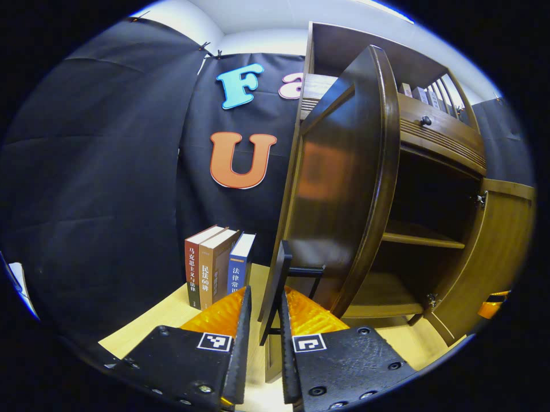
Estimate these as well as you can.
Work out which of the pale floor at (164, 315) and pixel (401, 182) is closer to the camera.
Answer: pale floor at (164, 315)
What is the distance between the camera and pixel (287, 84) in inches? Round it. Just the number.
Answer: 31
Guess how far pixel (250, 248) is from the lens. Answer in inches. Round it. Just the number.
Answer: 17
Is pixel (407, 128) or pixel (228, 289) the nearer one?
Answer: pixel (407, 128)
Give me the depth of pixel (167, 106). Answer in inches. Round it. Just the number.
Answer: 24
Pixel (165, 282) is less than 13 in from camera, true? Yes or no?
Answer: no
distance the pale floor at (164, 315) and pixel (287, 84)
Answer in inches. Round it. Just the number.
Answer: 49
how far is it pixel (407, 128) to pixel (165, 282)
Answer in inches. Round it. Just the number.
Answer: 46
